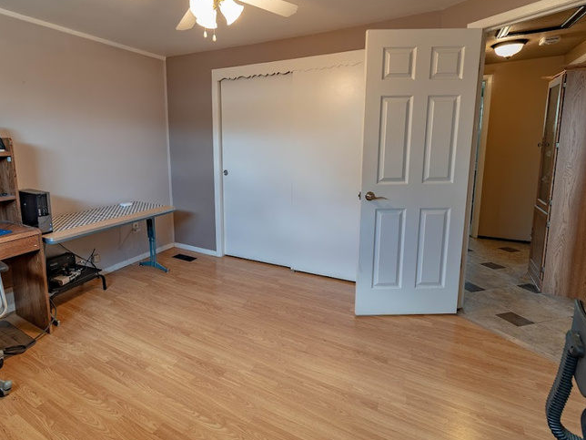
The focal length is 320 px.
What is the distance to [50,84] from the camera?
2397 millimetres

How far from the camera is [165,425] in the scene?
5.21ft

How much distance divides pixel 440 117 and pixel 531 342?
5.33 feet

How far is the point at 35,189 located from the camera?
2.44m

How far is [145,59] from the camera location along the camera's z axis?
3.24 metres

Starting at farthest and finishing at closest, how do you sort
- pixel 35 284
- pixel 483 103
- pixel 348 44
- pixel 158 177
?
pixel 483 103, pixel 158 177, pixel 348 44, pixel 35 284

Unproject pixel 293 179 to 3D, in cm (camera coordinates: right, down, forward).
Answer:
(-4, -44, 336)

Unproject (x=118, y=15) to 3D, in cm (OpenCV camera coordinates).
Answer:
(-135, -157, 218)

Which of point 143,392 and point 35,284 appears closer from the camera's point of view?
point 143,392

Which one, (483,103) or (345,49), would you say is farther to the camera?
(483,103)

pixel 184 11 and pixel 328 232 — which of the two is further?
pixel 328 232

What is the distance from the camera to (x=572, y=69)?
9.28 ft

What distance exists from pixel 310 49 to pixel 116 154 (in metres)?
2.21

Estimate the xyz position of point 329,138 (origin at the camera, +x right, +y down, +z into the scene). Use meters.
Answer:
(0.31, -0.80, 3.10)

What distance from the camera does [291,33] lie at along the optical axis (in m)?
2.95

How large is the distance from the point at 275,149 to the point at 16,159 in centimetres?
232

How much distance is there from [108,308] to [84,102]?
1.88m

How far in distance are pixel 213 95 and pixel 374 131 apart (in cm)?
193

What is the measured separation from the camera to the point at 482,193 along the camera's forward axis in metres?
4.77

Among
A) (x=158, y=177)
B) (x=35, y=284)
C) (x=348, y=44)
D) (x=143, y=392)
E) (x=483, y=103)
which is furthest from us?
(x=483, y=103)

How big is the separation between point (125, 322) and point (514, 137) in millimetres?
4917

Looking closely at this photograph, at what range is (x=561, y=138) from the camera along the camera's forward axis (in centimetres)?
299

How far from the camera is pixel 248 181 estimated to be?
3.58 m
